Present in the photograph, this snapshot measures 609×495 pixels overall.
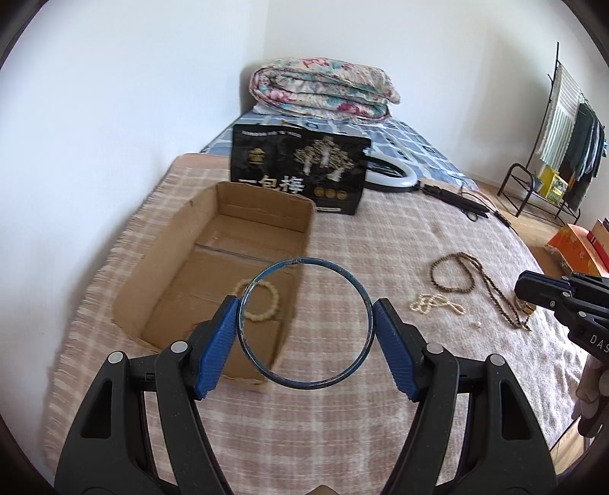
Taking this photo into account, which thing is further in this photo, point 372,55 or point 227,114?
point 372,55

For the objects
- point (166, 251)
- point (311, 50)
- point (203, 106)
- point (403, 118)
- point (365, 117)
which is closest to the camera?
point (166, 251)

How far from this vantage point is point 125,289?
7.14 inches

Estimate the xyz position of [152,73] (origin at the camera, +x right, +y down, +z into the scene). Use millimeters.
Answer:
(-303, -329, 300)

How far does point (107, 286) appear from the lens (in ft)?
0.772

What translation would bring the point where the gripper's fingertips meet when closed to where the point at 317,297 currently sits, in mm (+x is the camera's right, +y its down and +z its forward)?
(15, 36, 157)

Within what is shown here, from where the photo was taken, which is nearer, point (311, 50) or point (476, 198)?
point (476, 198)

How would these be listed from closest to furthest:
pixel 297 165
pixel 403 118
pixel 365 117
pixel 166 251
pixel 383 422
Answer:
1. pixel 383 422
2. pixel 166 251
3. pixel 297 165
4. pixel 365 117
5. pixel 403 118

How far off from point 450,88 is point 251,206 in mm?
1792

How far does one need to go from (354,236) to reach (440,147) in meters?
1.711

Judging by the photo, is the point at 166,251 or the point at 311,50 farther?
the point at 311,50

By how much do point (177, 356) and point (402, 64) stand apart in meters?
1.794

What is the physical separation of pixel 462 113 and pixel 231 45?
1684 millimetres

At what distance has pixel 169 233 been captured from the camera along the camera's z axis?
25.7 centimetres

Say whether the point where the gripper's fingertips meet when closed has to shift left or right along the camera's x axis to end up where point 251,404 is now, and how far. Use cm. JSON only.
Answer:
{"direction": "left", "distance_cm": 5.2}

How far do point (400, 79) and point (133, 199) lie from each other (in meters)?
1.676

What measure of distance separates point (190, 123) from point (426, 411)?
711 mm

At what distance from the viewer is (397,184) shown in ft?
1.648

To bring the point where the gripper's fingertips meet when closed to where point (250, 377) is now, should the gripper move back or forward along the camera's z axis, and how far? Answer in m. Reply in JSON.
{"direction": "forward", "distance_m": 0.068}

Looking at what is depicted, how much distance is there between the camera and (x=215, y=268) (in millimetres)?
290

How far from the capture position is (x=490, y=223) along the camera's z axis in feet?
1.618

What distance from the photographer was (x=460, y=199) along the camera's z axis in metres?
0.515

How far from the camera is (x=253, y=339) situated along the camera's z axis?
0.752 ft

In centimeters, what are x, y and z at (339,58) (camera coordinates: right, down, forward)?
(22.0, -117.8, 117.5)

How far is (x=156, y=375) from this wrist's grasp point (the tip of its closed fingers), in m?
0.090

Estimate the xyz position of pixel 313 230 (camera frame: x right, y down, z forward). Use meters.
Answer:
(0.014, -0.015, 0.382)

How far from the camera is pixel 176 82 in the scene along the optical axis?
0.400 meters
